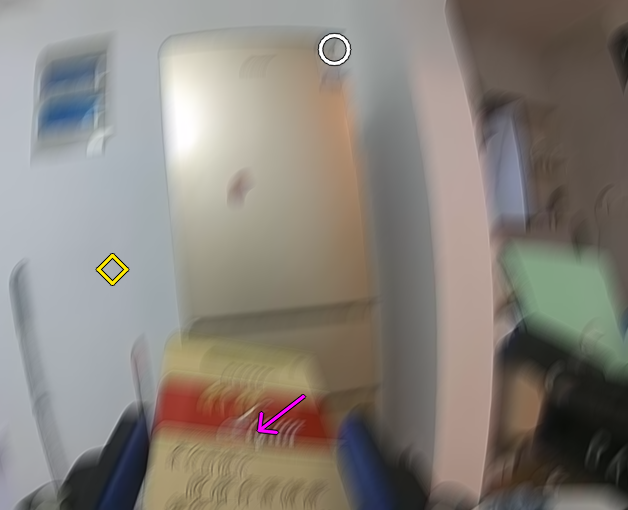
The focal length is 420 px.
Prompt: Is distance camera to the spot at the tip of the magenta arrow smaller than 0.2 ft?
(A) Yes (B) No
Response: B

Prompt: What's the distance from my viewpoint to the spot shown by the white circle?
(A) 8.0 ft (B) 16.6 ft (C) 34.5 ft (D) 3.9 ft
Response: D

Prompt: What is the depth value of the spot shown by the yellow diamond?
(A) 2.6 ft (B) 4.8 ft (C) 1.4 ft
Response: B

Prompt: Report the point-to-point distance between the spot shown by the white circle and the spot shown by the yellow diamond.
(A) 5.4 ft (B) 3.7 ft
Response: B

